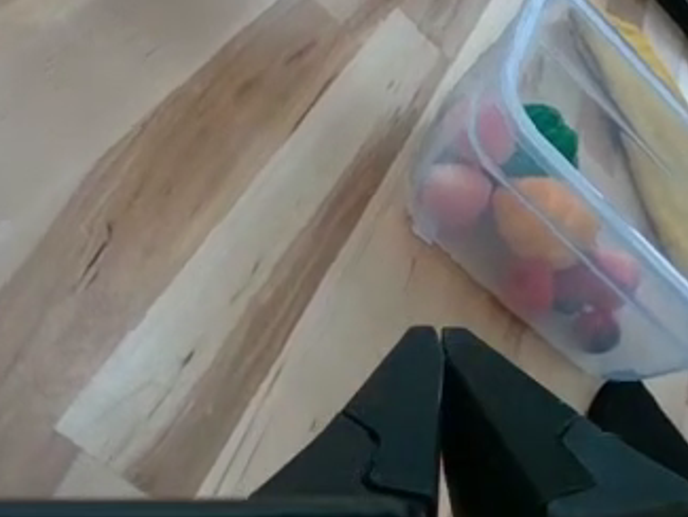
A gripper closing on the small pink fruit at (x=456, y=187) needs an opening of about 2.8 cm.
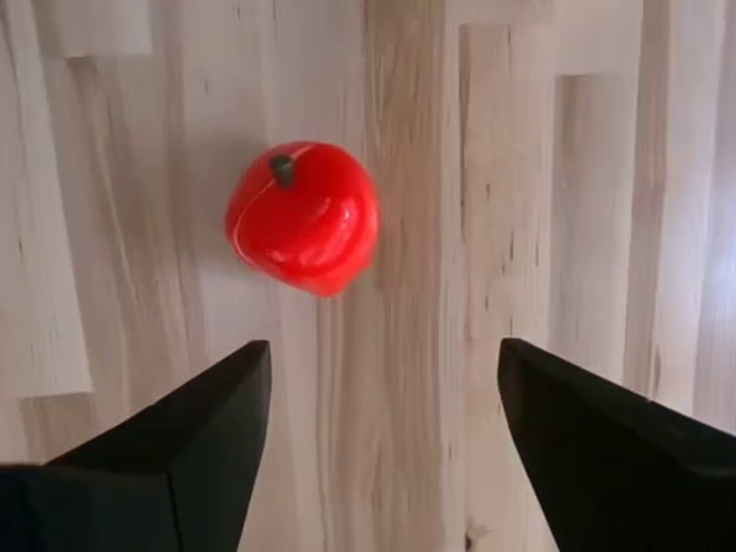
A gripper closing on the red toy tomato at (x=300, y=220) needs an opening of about 5.7 cm.
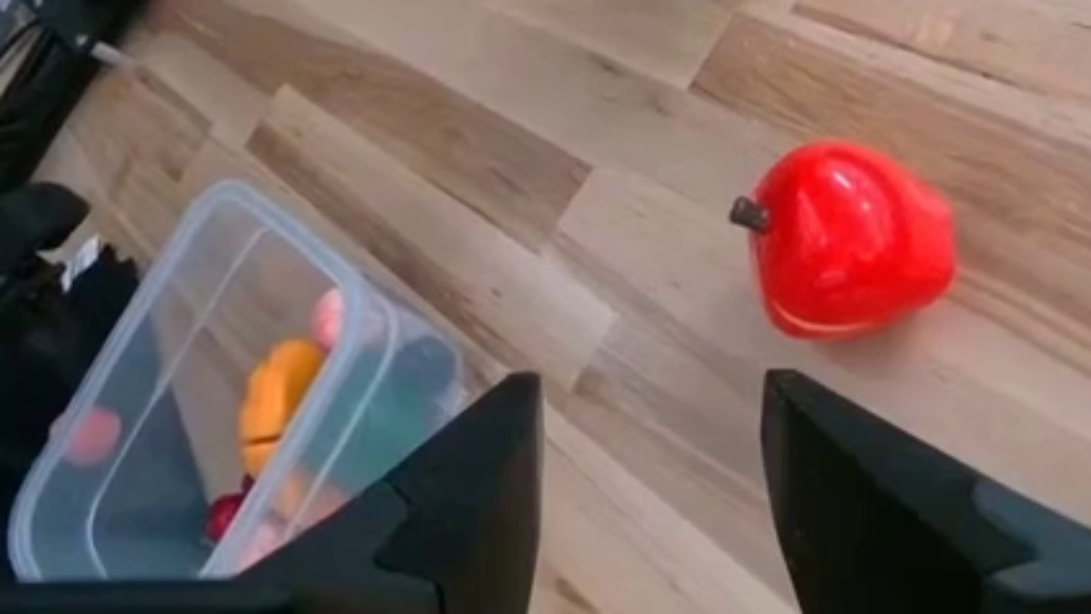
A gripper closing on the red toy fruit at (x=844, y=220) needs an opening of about 5.6 cm.
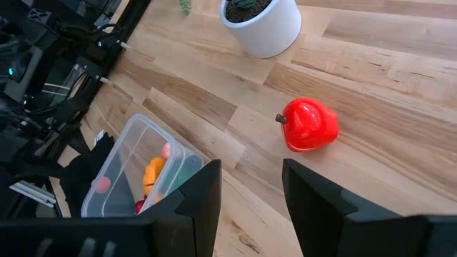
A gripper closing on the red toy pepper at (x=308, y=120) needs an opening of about 5.8 cm.
